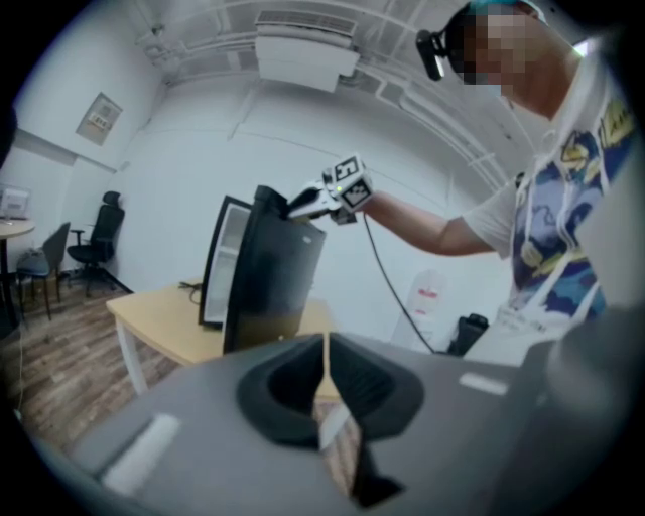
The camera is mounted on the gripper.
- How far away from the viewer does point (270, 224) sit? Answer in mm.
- 299 millimetres
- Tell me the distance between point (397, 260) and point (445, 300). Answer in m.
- 0.944 metres
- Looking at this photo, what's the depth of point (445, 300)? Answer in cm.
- 157.0 centimetres
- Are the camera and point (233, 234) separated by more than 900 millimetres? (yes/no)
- no
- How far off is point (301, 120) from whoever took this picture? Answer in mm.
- 1250 millimetres
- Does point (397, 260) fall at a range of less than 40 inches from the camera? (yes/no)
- no
